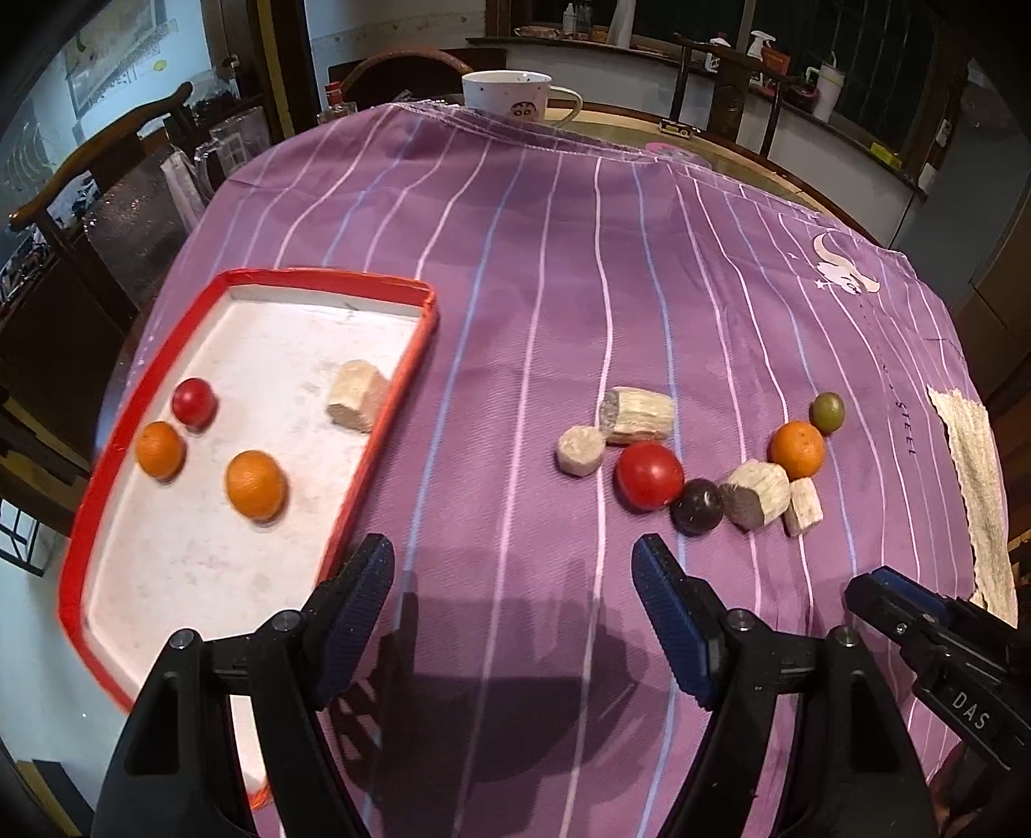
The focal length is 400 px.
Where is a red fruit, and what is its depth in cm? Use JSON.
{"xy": [194, 403], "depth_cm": 18.5}
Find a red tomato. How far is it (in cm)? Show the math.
Position in the image: (649, 472)
Opposite edges: (632, 444), (665, 505)
Span in pixels = √((665 − 632)² + (505 − 444)²) = 69 px
Actual span ≈ 3.2 cm
Distance = focal length × actual span / span in pixels = 400 × 3.2 / 69 = 18.6 cm
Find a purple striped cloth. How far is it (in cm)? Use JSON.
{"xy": [513, 699], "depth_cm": 14.2}
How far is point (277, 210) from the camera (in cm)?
26.6
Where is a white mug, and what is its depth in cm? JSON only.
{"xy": [517, 94], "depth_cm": 30.6}
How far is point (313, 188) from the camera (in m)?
0.290
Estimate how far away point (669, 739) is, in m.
0.130
